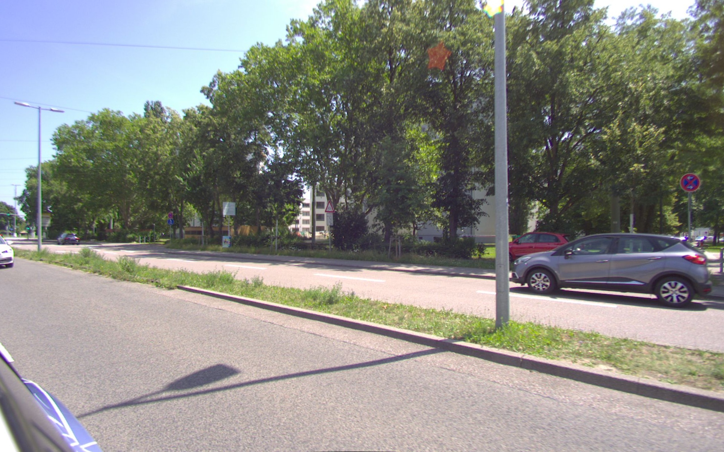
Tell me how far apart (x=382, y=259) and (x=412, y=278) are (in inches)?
260

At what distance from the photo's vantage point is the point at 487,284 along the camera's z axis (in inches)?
436

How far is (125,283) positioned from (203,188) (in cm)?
2278

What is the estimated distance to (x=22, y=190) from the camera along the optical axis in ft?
251

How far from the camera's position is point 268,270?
14067mm

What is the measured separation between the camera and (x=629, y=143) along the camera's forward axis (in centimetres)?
1315

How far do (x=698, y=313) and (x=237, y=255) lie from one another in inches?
827

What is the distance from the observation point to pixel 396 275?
1309cm

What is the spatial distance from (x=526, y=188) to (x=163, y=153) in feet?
124

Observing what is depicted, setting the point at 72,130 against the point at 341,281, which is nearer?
the point at 341,281

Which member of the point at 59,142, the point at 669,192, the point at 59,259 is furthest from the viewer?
the point at 59,142

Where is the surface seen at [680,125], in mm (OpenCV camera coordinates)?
(13175, -3937, 15319)

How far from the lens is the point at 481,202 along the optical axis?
22360mm

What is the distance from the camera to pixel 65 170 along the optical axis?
51306 millimetres

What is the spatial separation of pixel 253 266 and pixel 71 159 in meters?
47.8

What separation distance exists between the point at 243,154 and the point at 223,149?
1701mm

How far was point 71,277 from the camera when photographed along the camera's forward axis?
1185cm

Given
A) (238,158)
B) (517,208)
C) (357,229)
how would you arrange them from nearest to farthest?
(357,229)
(238,158)
(517,208)

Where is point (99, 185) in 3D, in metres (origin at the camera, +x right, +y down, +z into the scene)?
(-35.97, -5.38, 52.71)

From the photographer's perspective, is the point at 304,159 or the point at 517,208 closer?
the point at 304,159

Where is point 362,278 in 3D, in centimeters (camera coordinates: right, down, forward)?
(20, 167, 1192)

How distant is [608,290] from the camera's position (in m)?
8.49

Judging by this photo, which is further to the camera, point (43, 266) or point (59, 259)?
point (59, 259)
